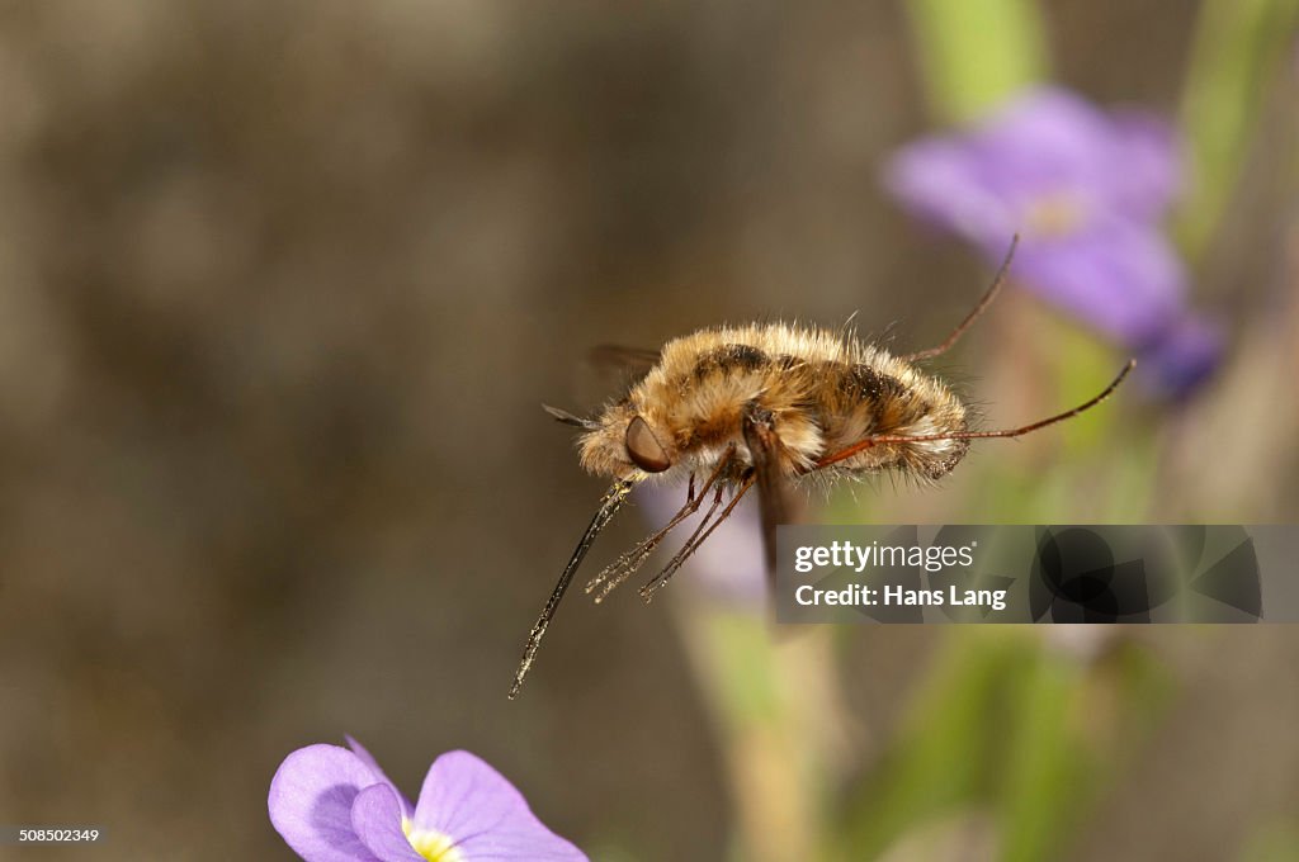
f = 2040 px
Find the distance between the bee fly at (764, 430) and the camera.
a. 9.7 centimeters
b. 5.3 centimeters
b
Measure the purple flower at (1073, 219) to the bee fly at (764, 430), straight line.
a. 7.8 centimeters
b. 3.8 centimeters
b
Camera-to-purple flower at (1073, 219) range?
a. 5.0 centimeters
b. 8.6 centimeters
b
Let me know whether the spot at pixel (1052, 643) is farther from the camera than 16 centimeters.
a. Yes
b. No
b
